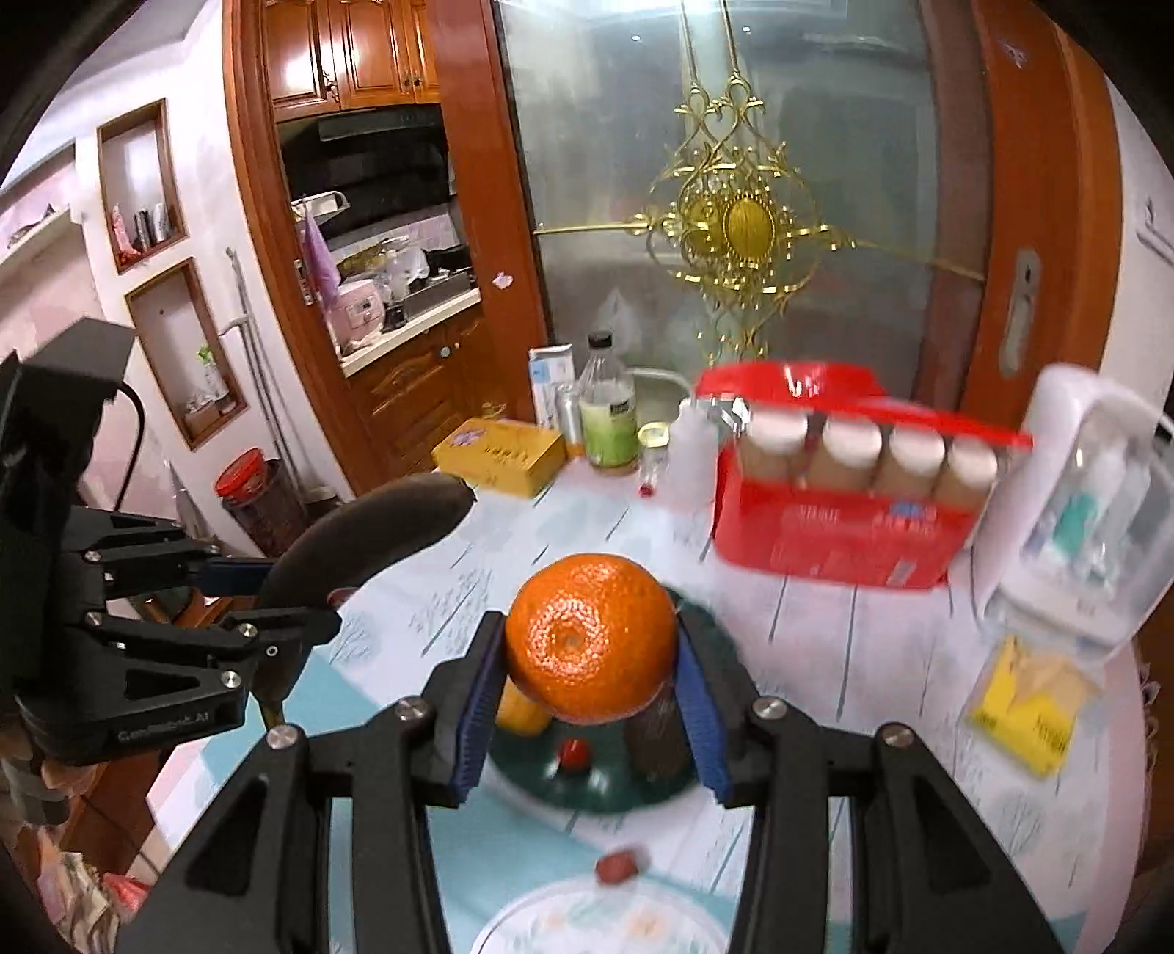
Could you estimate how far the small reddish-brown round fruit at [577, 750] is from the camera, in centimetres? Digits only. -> 31.9
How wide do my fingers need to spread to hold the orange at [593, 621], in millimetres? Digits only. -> 42
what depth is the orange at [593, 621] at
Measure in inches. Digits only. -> 4.0
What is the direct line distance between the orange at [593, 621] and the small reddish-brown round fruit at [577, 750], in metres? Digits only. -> 0.274
